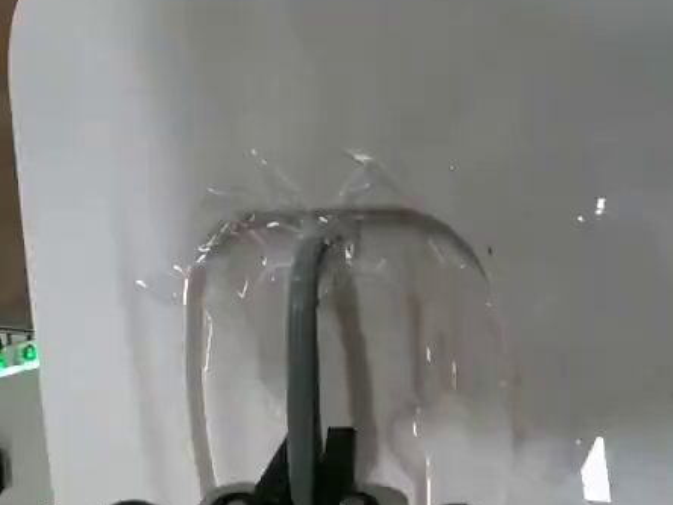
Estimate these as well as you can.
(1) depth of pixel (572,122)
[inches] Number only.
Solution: 5.7
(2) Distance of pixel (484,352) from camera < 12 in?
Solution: Yep
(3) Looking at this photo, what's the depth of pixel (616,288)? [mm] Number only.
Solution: 147
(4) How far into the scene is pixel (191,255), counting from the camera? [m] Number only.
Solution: 0.189
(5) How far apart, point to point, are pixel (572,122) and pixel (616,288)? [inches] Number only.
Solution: 1.7
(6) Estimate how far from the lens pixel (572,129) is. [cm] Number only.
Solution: 14.5
